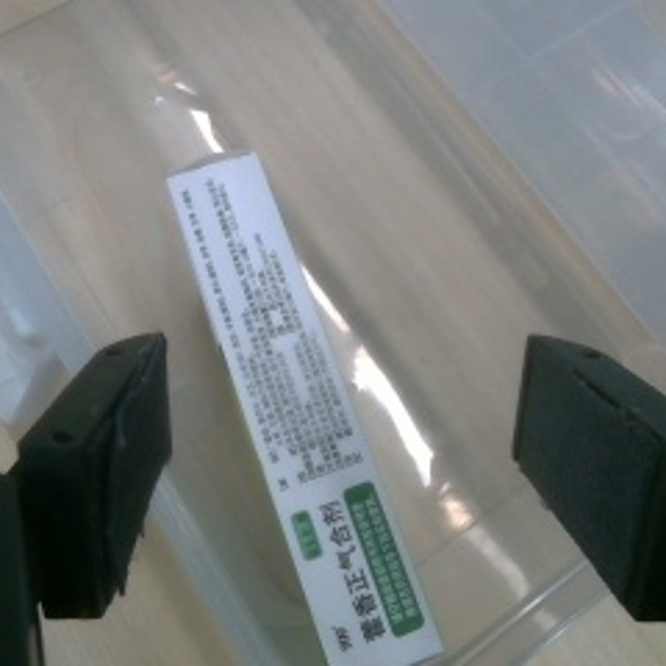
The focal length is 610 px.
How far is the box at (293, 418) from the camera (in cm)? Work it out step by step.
Real size ≈ 2.6 cm
Edges: (251, 434), (347, 398)
Size in the image = √((347 − 251)² + (434 − 398)²) = 103 px
Depth = focal length × real size ÷ size in the image = 610 × 2.6 ÷ 103 = 15.4 cm
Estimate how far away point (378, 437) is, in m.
0.248
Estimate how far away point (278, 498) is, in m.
0.147
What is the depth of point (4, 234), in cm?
15.8
